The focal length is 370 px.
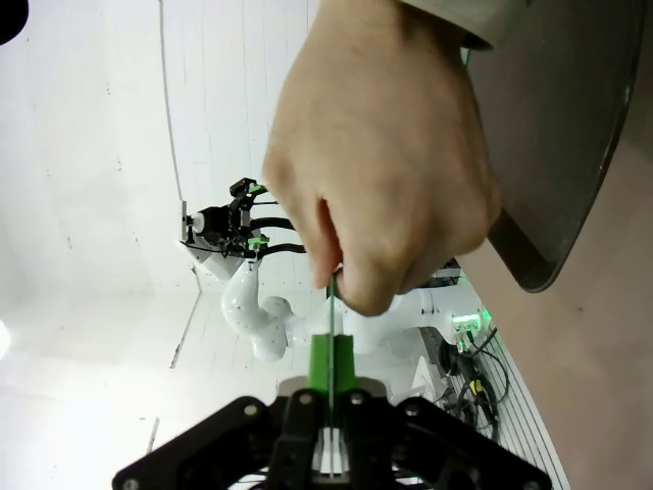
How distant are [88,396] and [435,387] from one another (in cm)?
287.9

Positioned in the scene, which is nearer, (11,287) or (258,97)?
(258,97)

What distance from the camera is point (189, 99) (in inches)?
107.87

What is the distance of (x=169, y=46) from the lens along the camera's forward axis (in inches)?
96.94

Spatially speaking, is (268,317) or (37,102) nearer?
(268,317)

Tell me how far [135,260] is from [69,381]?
1.484 m

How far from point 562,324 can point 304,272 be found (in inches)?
133.66

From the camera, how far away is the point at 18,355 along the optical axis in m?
2.746

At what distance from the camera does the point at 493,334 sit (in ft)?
2.723

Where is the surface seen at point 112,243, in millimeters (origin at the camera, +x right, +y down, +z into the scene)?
(-2284, -134, 3434)

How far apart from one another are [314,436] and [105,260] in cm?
424.0

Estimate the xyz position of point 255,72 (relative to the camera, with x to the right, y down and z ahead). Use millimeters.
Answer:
(-579, -1493, 2681)

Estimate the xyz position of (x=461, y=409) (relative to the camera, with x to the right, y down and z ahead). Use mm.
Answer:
(424, 482, 1019)

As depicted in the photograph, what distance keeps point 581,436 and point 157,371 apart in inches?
125.88

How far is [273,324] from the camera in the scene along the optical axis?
1105 mm

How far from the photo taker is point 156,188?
10.357ft

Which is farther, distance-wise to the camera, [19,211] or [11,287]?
[11,287]

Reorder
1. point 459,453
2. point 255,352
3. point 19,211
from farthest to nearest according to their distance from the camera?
point 19,211, point 255,352, point 459,453

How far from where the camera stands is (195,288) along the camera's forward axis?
150.44 inches

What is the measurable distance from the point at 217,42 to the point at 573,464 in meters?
3.180

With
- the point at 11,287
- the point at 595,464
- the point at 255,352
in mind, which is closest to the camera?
the point at 595,464

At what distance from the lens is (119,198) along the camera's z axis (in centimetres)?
316.9

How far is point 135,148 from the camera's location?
2916 mm
